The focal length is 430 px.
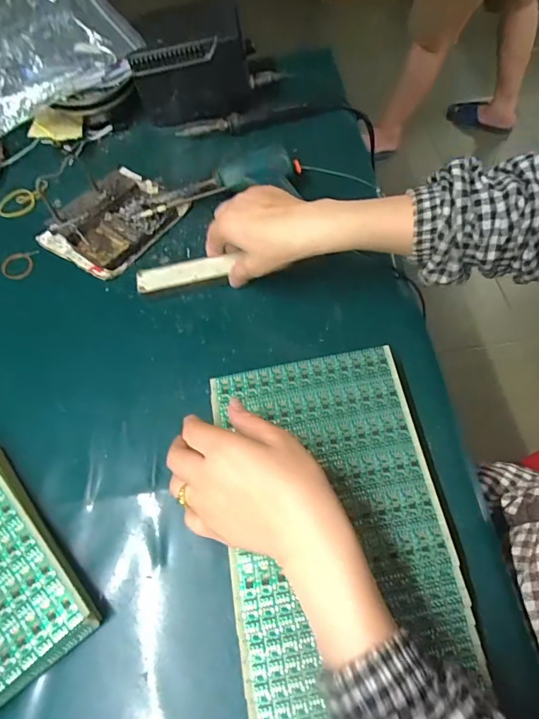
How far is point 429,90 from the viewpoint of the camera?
4.919 feet

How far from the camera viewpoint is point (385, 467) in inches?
13.08

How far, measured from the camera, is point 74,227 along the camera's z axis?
526 millimetres

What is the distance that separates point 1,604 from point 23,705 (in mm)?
73

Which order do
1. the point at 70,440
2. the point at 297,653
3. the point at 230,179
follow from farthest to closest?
the point at 230,179 > the point at 70,440 > the point at 297,653

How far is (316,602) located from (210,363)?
0.262 metres

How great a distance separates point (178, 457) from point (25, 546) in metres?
0.146

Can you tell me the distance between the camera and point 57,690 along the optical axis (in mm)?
301

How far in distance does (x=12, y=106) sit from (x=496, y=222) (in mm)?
566

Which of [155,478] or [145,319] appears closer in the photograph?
[155,478]

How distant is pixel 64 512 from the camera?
369 millimetres

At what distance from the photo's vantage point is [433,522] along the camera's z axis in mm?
304

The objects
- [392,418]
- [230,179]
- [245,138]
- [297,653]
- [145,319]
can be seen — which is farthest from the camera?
[245,138]

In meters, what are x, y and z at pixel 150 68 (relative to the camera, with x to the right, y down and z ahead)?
(-0.140, -0.346, 0.586)

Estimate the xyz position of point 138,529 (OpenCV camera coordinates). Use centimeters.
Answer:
(-10.8, 14.6, 35.7)

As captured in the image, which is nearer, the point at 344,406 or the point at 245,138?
the point at 344,406

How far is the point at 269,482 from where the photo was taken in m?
0.260

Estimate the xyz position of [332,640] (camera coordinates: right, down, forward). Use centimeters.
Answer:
(3.5, 15.5, 21.4)

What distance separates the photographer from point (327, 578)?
0.228m

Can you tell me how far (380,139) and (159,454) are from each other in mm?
1559

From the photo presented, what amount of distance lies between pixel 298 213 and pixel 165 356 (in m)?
0.190

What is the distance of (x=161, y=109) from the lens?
62.5cm
